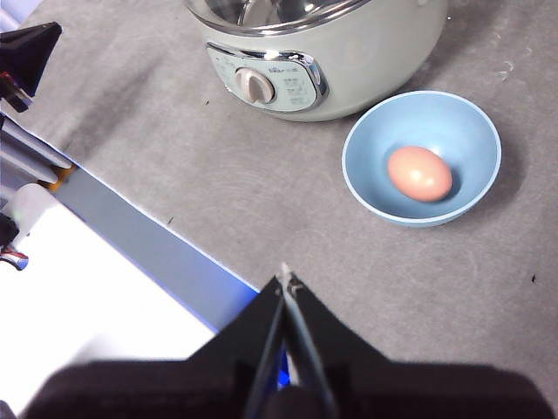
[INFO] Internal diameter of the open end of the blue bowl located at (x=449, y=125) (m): 0.11
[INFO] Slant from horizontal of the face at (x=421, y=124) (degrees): 62
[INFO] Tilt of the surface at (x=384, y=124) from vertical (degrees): 21
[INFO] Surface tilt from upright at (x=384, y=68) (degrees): 1
